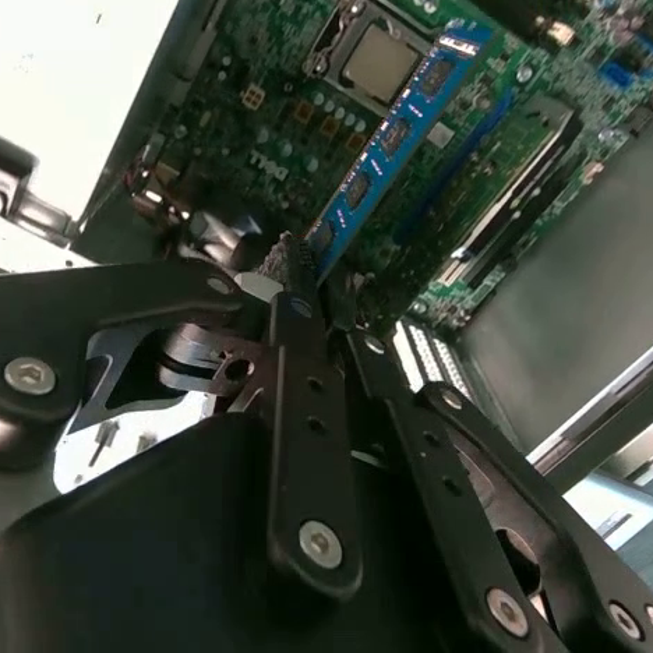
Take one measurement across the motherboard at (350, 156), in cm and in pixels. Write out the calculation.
Real size ~ 27.7 cm
Edge pixels: (159, 156), (609, 156)
Size in the image = 609 - 159 = 450 px
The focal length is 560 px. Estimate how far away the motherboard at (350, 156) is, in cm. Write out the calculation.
Distance = focal length * real size / size in the image = 560 * 27.7 / 450 = 34.5 cm
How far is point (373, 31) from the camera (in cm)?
30.3
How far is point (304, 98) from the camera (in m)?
0.325
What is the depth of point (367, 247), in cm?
37.5
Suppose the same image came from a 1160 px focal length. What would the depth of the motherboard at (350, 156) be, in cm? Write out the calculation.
Distance = focal length * real size / size in the image = 1160 * 27.7 / 450 = 71.4 cm
